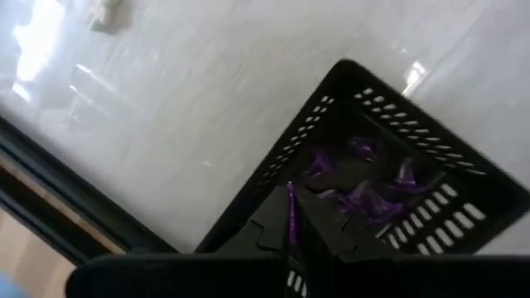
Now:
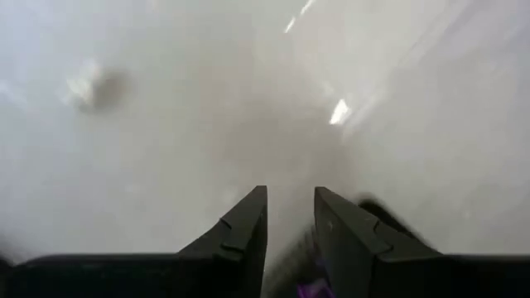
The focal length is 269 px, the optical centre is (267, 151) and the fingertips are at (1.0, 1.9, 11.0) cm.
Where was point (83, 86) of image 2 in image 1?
[101, 10]
